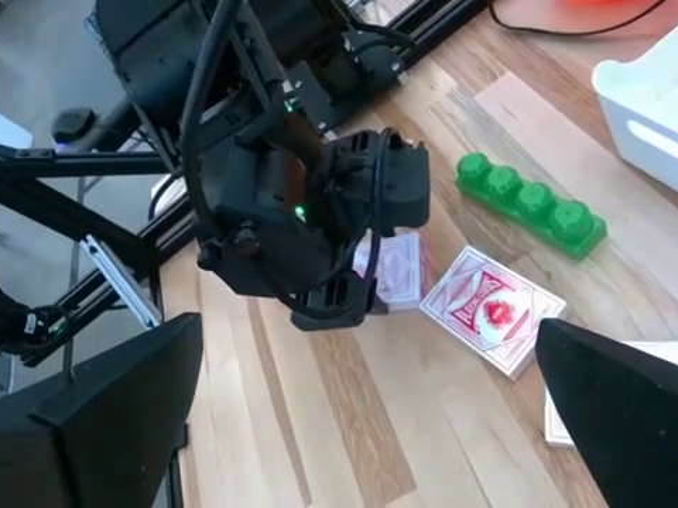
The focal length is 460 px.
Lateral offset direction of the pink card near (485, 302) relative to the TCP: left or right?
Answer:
Right.
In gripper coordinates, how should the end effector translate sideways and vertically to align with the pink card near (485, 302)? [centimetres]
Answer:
10.8 centimeters right / 10.1 centimeters down.
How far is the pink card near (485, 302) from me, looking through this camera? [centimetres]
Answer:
35.1 centimeters.
